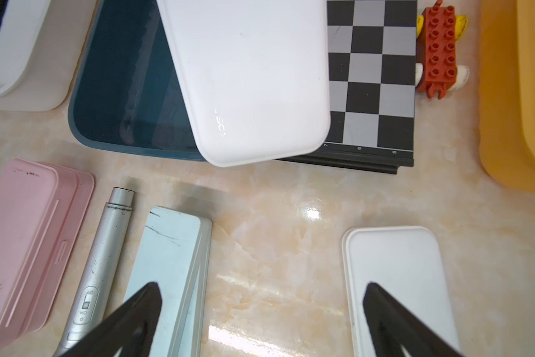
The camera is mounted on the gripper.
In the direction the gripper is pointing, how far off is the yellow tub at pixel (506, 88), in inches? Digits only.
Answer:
6.1
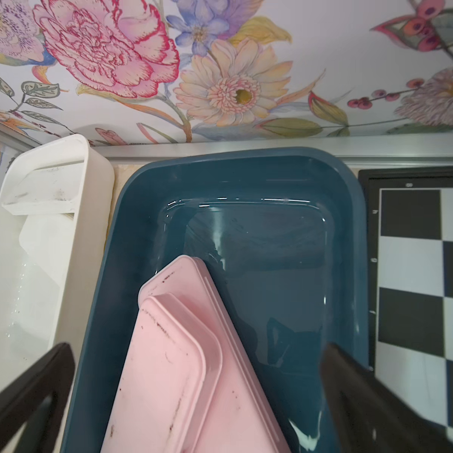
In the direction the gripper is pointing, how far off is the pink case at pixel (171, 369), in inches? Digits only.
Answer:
2.7
